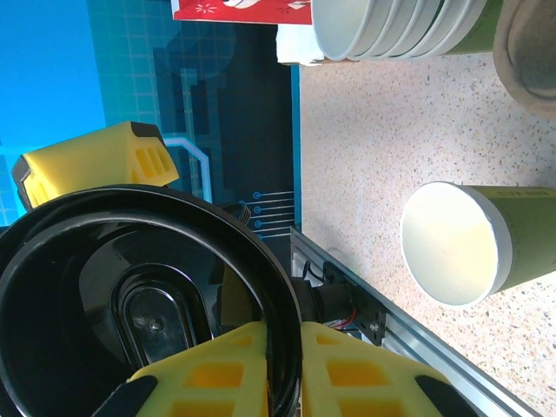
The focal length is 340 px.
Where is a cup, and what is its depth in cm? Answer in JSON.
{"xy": [475, 242], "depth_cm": 25.6}
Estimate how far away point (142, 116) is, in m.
0.723
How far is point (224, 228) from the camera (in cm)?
8.6
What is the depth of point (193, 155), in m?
0.773
